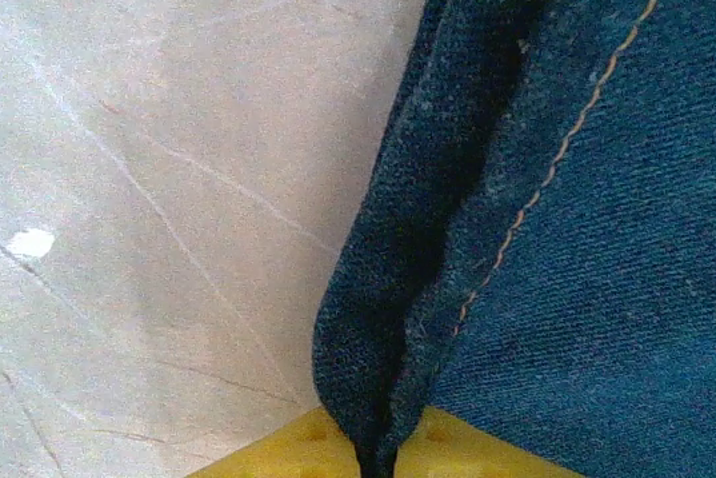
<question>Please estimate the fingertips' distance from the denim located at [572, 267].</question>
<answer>Approximately 45 mm.</answer>
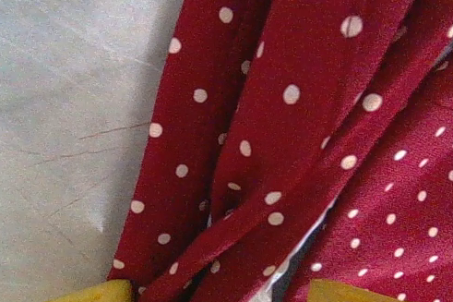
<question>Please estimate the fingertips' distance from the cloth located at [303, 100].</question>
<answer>Approximately 56 mm.</answer>
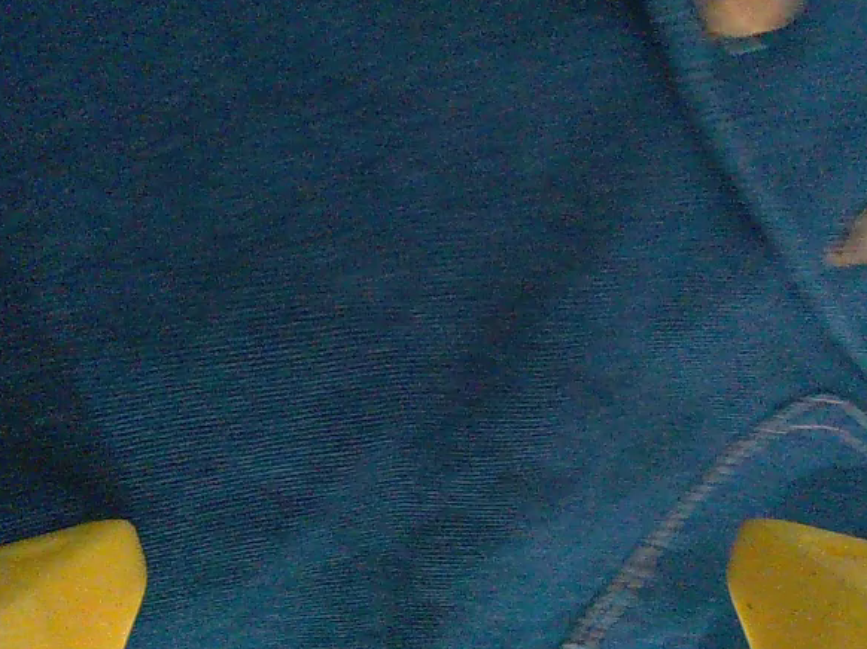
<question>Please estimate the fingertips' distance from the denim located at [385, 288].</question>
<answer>Approximately 43 mm.</answer>
